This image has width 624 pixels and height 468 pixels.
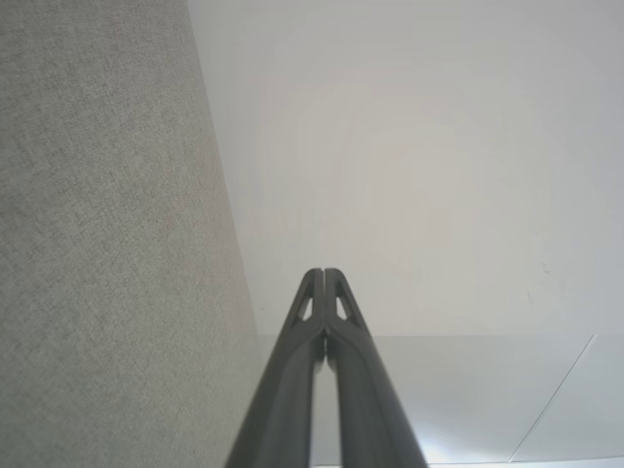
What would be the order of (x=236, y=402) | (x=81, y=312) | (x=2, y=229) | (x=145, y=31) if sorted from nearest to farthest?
(x=2, y=229) < (x=81, y=312) < (x=145, y=31) < (x=236, y=402)

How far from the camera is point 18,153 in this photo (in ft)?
0.443

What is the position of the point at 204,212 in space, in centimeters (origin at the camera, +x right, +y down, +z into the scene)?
(-10.9, -2.2, 32.8)

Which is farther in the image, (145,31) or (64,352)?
(145,31)

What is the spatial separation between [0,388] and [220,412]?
0.284 m

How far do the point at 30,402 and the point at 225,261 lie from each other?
26.2 centimetres

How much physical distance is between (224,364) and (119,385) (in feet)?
0.669

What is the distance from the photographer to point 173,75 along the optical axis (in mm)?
266

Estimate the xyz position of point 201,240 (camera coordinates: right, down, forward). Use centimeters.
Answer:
(-11.0, 0.6, 32.1)

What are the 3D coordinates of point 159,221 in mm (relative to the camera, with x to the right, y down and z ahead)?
(-113, -10, 242)

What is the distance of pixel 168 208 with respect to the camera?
25.6cm

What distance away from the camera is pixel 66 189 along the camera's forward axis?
0.526ft

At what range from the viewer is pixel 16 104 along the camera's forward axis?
0.438 ft

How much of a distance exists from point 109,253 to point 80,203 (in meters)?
0.035

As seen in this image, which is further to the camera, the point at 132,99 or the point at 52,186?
the point at 132,99

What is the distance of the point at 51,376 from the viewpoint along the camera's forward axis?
154mm

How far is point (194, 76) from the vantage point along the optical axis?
31.7 centimetres

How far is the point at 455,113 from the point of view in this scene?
0.434 metres

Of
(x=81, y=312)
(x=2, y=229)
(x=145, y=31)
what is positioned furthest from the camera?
(x=145, y=31)

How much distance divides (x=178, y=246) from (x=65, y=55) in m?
0.152

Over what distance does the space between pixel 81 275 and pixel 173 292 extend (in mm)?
97

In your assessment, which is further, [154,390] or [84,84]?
[154,390]

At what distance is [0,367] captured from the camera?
0.131 metres
